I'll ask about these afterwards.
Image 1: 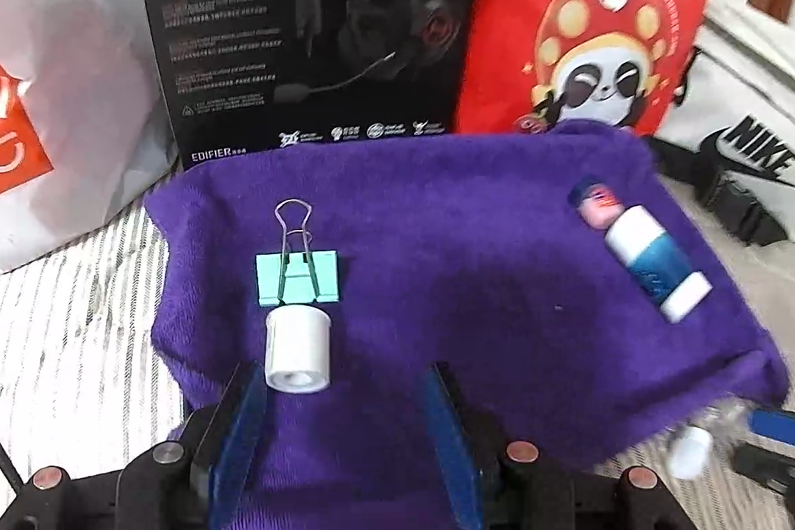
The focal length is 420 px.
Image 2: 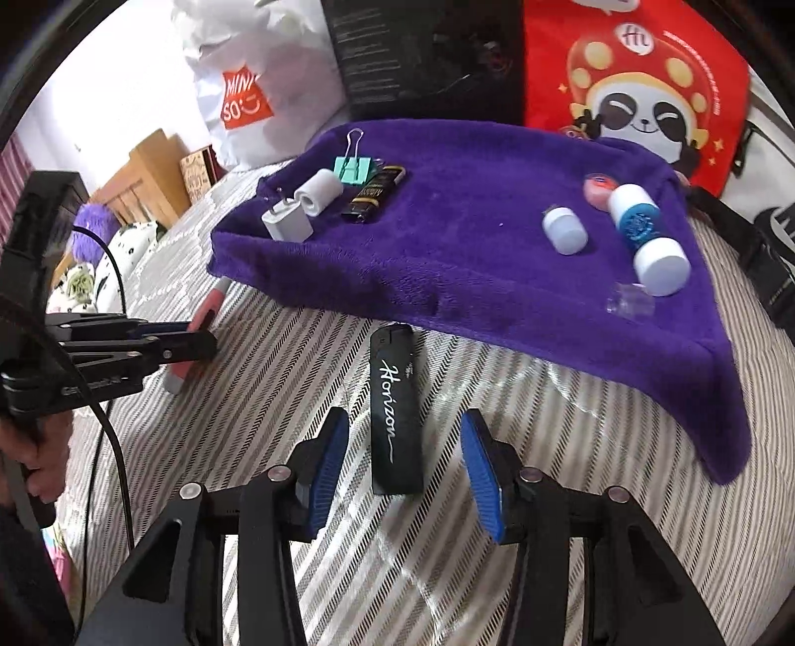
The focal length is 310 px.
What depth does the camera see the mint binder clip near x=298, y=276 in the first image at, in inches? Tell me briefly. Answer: Depth: 8.5 inches.
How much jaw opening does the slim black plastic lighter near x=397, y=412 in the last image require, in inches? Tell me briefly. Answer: My estimate is 0.9 inches.
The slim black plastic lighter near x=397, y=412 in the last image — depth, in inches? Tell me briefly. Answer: Its depth is about 5.0 inches.
